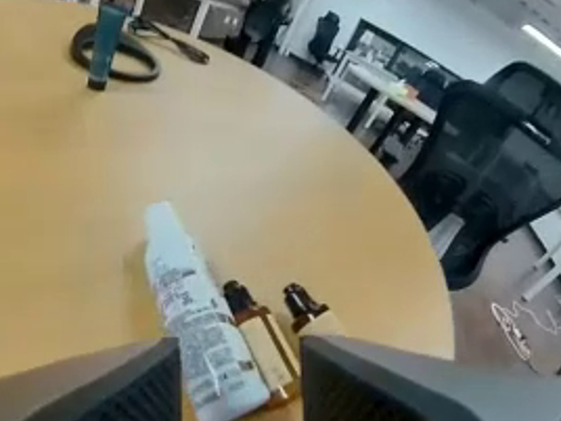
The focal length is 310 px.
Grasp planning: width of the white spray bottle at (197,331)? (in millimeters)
36 mm.

